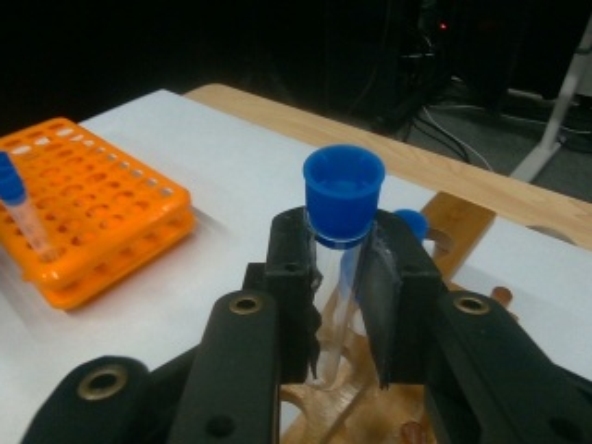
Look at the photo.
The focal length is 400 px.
Give the depth of the orange tube rack at pixel <78, 209> relative to the camera. Reply in plain English. Answer: The orange tube rack at pixel <78, 209> sits about 313 mm away.
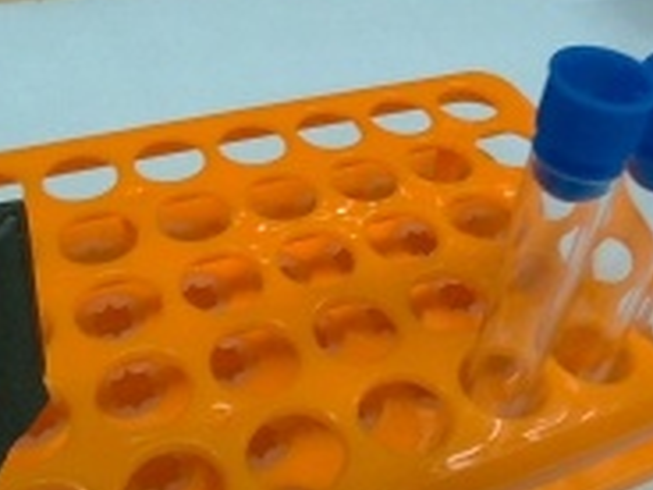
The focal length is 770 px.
Give the depth of the orange rack at pixel <179, 363> relative to the camera. Reply in plain English. Answer: The orange rack at pixel <179, 363> sits about 155 mm away.
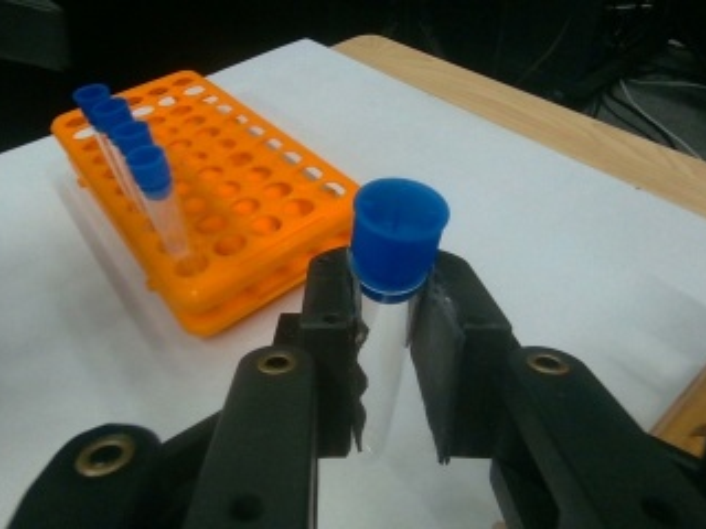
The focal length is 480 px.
Give the depth of the spot at <270, 25> relative to the camera. Reply in plain English. Answer: The spot at <270, 25> sits about 1202 mm away.
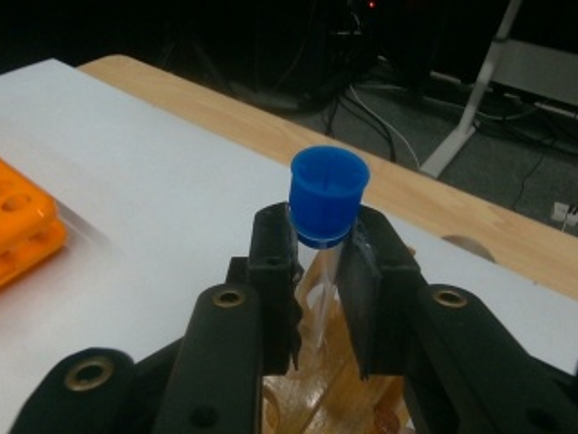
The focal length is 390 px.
Give the depth of the blue-capped tube at pixel <329, 194> relative to the camera. Reply in plain English. Answer: The blue-capped tube at pixel <329, 194> sits about 73 mm away.
